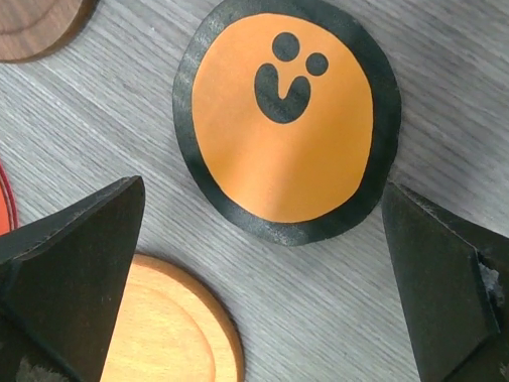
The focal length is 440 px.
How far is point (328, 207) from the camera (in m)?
0.157
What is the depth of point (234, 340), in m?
0.176
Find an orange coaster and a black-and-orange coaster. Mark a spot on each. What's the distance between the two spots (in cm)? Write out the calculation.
Orange coaster: at (174, 342), depth ~ 18.1 cm
Black-and-orange coaster: at (287, 99), depth ~ 15.4 cm
Gap in the image plane ~ 10.9 cm
Depth gap = 18.1 - 15.4 = 2.7 cm
Straight-line distance = sqrt(gap in the image plane**2 + depth gap**2) = sqrt(10.9**2 + 2.7**2) = 11.2 cm
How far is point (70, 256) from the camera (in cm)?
9.7
